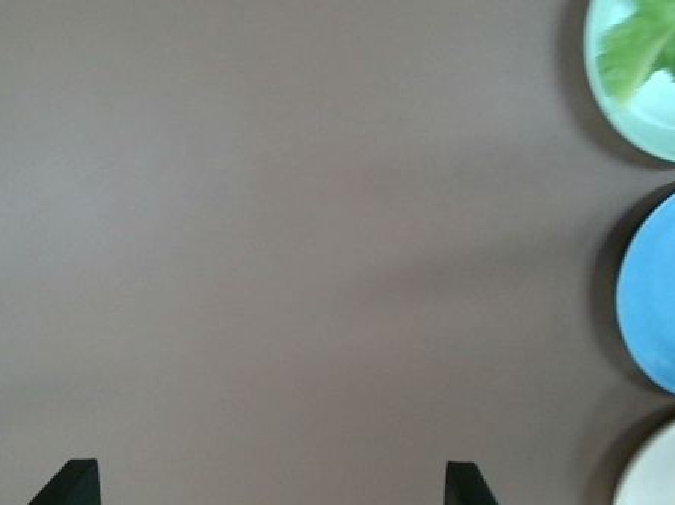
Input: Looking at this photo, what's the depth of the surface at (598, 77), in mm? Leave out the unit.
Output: 471
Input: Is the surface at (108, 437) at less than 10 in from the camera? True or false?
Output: False
